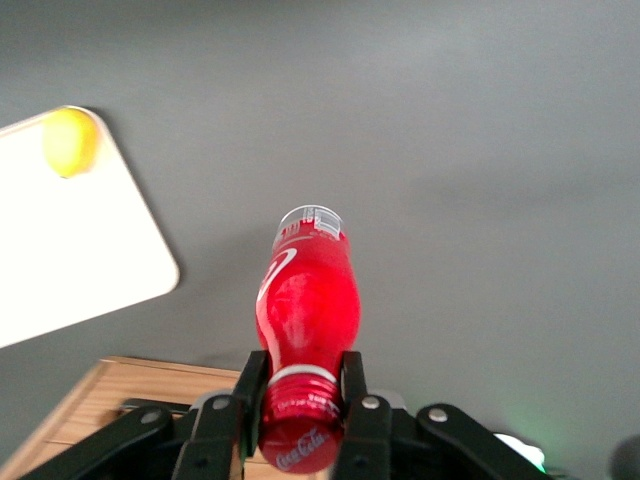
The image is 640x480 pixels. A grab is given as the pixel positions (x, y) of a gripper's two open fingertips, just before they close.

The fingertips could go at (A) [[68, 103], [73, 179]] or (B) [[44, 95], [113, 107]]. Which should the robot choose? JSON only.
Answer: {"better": "A", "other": "slips"}

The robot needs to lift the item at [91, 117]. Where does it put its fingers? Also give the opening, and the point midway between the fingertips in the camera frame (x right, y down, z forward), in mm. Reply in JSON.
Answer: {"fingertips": [[55, 107], [97, 173]], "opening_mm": 85, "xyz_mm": [-297, -120, 459]}

